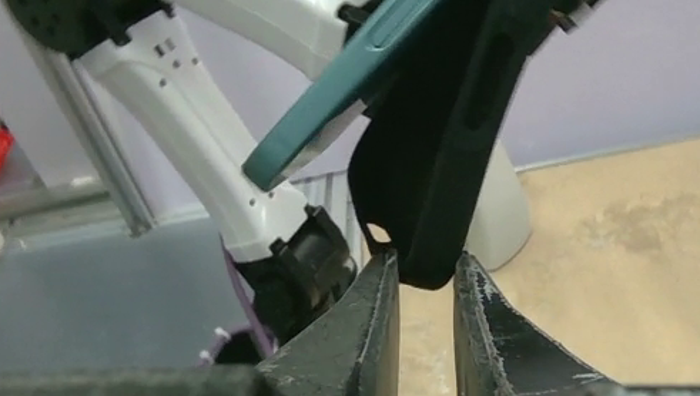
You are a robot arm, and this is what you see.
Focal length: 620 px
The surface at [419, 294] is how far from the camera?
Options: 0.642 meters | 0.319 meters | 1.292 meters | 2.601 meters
0.642 meters
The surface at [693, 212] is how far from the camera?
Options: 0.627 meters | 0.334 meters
0.627 meters
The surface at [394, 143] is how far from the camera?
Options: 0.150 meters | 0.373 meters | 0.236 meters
0.150 meters
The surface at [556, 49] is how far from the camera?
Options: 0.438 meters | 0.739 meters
0.739 meters
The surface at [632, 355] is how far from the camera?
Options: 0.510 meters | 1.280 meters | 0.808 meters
0.510 meters
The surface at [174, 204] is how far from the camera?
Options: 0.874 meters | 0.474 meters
0.874 meters
